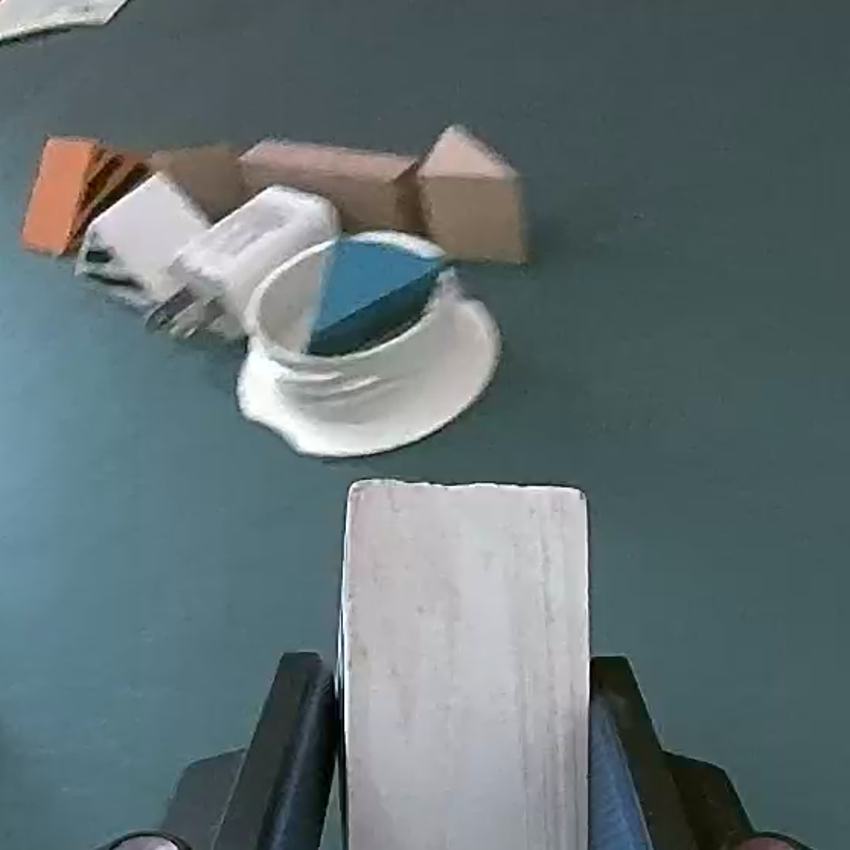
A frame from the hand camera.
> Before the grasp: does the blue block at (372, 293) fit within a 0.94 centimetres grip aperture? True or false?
false
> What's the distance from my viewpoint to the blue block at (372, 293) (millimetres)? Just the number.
200
